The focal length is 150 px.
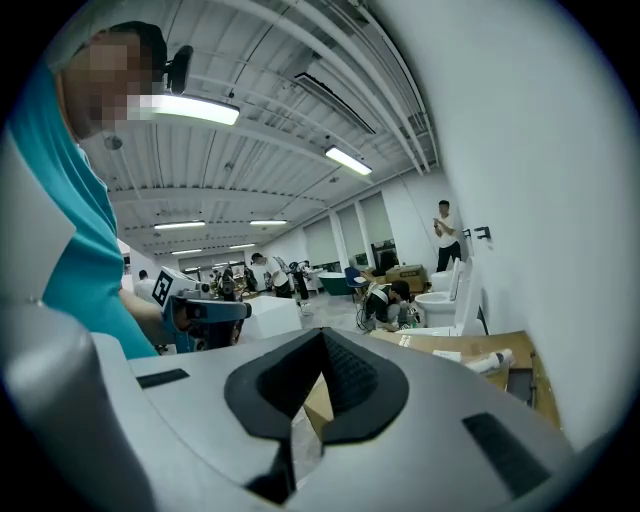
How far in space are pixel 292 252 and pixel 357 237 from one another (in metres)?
2.226

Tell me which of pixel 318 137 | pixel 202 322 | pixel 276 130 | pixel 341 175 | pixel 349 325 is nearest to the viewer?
pixel 202 322

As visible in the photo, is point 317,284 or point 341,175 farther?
point 317,284

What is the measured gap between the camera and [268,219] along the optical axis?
14.530 feet

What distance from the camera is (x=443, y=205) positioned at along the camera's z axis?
7.664ft

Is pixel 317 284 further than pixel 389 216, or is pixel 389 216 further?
pixel 317 284

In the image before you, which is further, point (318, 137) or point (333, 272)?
point (333, 272)

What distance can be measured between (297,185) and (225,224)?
2503 millimetres

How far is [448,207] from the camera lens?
7.559 feet

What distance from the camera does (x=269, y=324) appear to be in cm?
212.2

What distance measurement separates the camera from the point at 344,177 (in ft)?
10.686

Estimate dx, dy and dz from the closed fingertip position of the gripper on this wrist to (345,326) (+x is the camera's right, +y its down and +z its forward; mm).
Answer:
(393, 1143, 2287)

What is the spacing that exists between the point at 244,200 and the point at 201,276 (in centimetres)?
331.3

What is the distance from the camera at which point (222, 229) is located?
419.6 centimetres

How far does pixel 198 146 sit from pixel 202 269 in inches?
165.78

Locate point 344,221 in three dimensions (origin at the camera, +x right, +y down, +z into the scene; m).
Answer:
(0.688, -1.062, 4.640)

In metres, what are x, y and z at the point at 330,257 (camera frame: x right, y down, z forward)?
(0.261, 0.068, 4.906)

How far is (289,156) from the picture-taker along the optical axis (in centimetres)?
221.1

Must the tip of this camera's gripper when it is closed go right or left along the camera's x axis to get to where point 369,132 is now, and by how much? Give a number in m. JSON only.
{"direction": "right", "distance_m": 0.647}

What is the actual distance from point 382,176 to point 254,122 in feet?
10.125

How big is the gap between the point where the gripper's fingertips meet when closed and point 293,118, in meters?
2.247

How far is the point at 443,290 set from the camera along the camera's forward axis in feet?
6.841

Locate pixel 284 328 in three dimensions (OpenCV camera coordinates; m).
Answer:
(-0.616, 1.186, 2.279)

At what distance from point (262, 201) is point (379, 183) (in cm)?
297.5

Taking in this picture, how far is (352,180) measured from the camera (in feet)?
11.359

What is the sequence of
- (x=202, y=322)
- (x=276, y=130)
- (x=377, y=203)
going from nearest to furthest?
(x=202, y=322)
(x=276, y=130)
(x=377, y=203)

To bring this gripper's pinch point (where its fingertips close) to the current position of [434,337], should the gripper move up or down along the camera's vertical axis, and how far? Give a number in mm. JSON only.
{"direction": "down", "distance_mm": 348}
